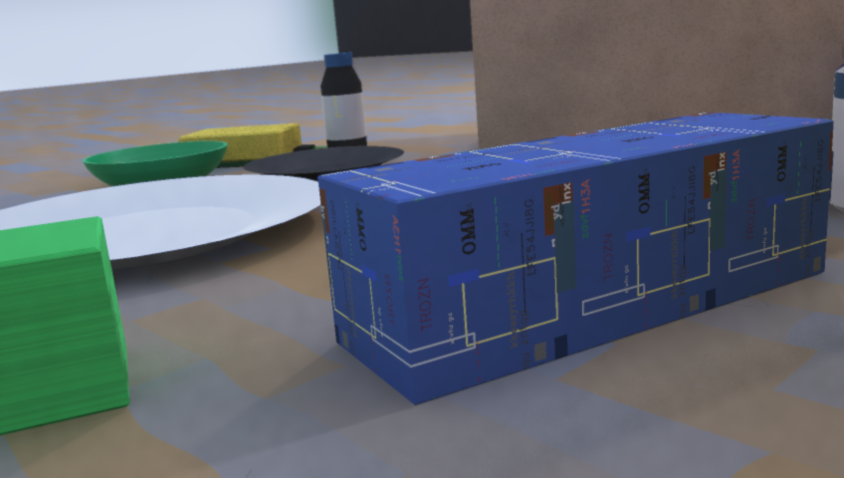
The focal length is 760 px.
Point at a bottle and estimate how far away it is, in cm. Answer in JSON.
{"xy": [342, 103], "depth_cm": 79.9}
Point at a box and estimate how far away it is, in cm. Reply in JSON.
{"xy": [567, 242], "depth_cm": 26.3}
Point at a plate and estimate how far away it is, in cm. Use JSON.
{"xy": [322, 161], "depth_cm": 72.6}
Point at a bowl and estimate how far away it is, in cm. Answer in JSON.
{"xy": [157, 166], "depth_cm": 63.8}
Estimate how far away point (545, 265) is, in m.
0.26
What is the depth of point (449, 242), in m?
0.24
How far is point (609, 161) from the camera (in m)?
0.27
